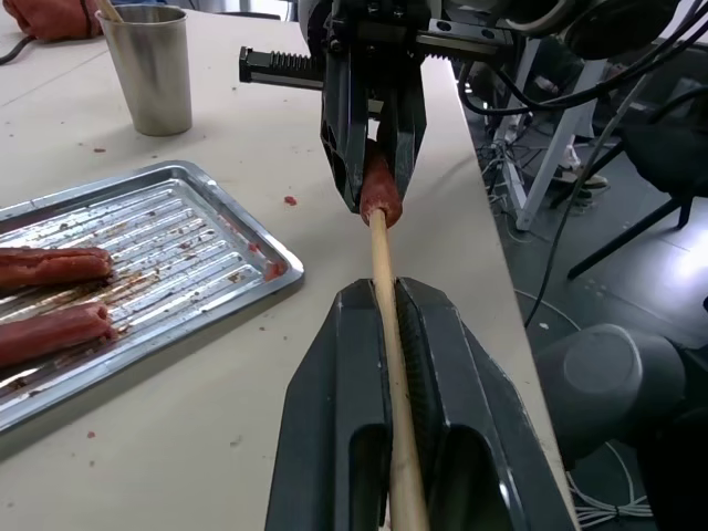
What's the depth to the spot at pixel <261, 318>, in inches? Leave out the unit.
8.6
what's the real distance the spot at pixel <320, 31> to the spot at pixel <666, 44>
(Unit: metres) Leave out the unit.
0.236
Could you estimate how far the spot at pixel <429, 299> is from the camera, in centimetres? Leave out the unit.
8.3
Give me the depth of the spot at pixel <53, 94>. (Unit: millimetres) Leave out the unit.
421
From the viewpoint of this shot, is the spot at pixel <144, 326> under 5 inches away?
nope
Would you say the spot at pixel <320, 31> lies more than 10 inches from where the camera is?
nope
